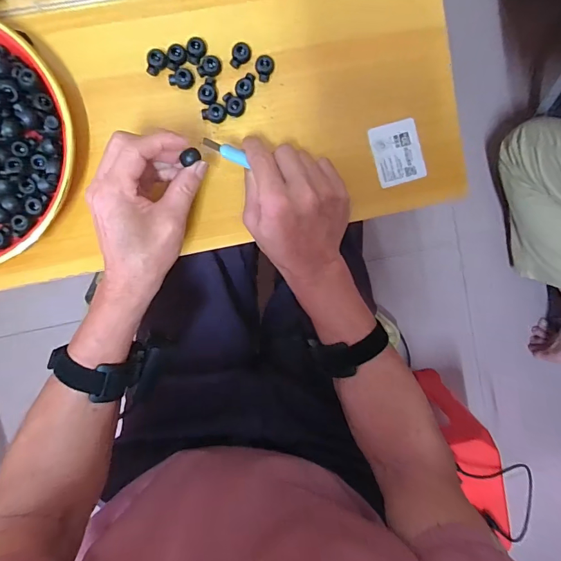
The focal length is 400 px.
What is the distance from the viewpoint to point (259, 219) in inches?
13.75

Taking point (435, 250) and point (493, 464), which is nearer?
point (493, 464)

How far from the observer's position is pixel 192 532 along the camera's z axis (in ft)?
0.976

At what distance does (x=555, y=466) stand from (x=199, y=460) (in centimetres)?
100.9

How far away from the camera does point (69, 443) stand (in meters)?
0.329

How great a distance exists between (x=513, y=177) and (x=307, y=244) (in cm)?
60.7

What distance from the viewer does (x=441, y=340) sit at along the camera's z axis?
2.965 ft

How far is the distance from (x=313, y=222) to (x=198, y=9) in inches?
8.86

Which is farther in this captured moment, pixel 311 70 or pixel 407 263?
pixel 407 263

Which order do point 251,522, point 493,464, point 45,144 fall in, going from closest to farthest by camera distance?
1. point 251,522
2. point 45,144
3. point 493,464

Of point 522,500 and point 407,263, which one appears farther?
point 407,263

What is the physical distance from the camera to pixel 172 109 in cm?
37.1

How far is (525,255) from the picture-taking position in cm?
81.0

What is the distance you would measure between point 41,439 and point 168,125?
29.0 centimetres

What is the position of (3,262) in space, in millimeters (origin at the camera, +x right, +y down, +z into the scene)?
(-250, -16, 363)

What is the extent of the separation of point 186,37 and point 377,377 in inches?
14.01

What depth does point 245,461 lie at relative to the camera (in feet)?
1.287

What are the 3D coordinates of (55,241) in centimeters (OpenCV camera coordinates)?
(-21.3, -3.7, 38.0)

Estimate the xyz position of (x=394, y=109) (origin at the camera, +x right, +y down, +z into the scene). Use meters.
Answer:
(0.111, -0.166, 0.390)

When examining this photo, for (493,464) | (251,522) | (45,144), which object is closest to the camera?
(251,522)

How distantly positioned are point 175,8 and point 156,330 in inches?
13.11

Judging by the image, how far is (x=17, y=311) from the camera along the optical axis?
83.5cm

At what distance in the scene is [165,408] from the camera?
19.35 inches
